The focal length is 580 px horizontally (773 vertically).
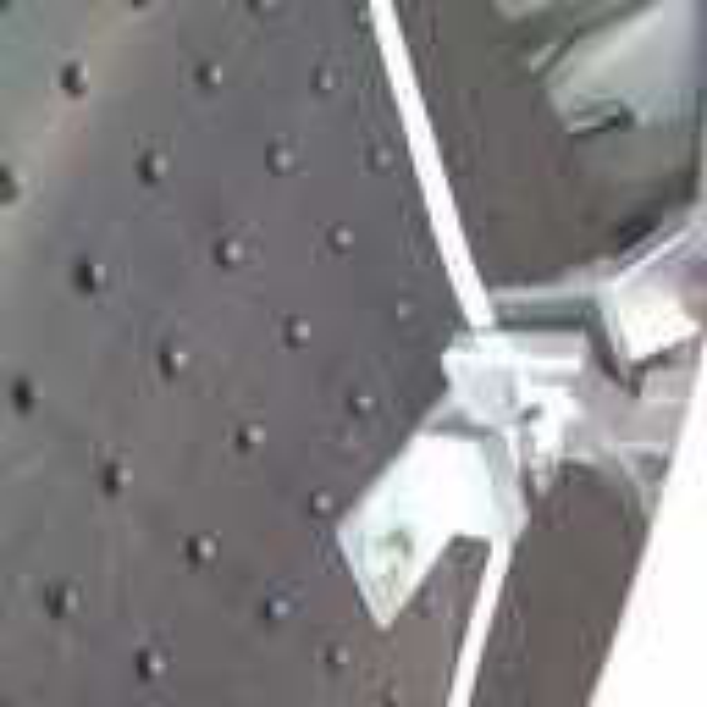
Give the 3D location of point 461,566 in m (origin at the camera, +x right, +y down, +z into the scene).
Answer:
(0.038, 0.055, 0.190)

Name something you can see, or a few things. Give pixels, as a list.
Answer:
- cable (428, 140)

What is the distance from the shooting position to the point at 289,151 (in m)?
0.156

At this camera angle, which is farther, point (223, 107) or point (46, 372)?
point (223, 107)

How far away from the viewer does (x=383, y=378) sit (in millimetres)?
172

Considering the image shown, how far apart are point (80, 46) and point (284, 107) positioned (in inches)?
2.24

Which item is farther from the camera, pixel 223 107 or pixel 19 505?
pixel 223 107

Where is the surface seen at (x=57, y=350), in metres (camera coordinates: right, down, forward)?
(-0.065, 0.000, 0.118)

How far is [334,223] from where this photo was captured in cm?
16.4

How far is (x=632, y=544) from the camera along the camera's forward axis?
0.263 meters

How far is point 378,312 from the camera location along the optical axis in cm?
17.2

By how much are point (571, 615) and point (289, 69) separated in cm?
19.9

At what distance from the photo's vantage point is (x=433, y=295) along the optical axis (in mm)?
185

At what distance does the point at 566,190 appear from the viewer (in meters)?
0.236

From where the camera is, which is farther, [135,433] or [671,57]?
[671,57]

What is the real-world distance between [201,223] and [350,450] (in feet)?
0.207

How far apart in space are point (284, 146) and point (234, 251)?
0.027 m

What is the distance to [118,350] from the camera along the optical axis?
5.00 inches
